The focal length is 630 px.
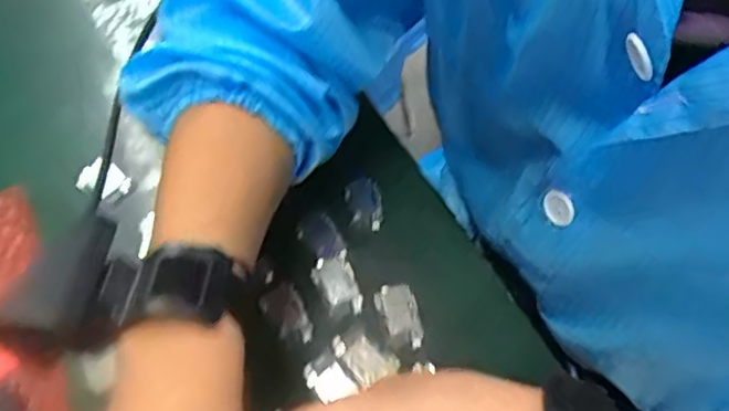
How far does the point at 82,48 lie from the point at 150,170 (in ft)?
1.69

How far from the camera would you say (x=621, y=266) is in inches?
12.89

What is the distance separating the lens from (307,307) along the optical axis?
1.206ft

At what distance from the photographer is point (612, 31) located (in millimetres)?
265

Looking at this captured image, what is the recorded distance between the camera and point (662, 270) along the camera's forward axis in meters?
0.31

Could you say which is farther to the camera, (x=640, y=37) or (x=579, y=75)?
(x=579, y=75)

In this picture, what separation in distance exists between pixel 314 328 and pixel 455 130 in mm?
171

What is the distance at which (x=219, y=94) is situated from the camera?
32.0cm

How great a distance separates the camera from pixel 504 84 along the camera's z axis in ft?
1.16

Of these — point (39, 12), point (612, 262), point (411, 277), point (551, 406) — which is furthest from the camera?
point (39, 12)

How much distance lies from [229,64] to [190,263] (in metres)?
0.10

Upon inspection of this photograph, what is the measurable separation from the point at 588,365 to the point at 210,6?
0.985ft

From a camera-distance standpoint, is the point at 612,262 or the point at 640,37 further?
the point at 612,262

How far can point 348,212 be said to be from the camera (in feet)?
1.32

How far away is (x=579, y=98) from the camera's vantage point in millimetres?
305

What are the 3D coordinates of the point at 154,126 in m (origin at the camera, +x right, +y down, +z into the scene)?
(-0.117, -0.044, 0.353)

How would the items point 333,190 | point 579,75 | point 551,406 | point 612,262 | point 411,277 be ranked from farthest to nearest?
1. point 333,190
2. point 411,277
3. point 612,262
4. point 579,75
5. point 551,406

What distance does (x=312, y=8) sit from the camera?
0.32 m

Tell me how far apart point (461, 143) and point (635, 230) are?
0.498ft

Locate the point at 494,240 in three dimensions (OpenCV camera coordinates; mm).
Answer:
(83, 22, 407)

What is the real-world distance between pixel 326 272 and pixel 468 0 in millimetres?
174

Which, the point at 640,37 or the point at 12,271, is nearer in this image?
the point at 640,37

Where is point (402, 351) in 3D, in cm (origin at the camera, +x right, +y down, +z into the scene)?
(2.1, 8.1, 35.0)
